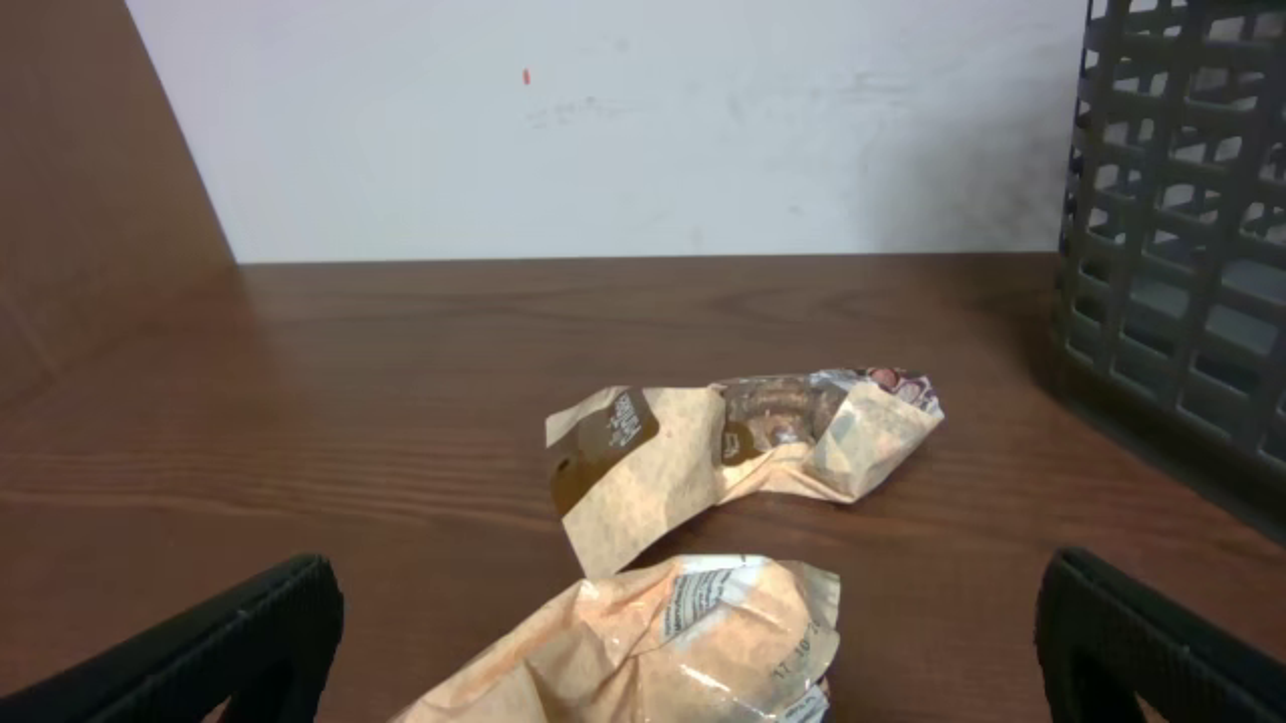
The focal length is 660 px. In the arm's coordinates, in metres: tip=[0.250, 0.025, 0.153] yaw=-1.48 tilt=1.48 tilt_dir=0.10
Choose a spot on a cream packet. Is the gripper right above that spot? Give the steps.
Cream packet: at (664, 452)
Going straight down, the gripper lands: below the image
Offset right in the image: about 0.000 m
Offset up in the image: about 0.172 m
Image right, in the arm's axes = (cos(yaw), sin(yaw)) = (cos(-1.48), sin(-1.48)) = (0.091, -0.996)
Image up, in the arm's axes = (-sin(yaw), cos(yaw)) = (0.996, 0.091)
Move = offset right * image right + offset up * image up = 0.000 * (0.091, -0.996) + 0.172 * (0.996, 0.091) = (0.171, 0.016) m
Target = tip + move = (0.250, 0.025) + (0.171, 0.016) = (0.421, 0.041) m
Distance to move = sqrt(0.171^2 + 0.016^2) = 0.172 m
Lined up (within 0.02 m)? 0.172 >= 0.02, so no
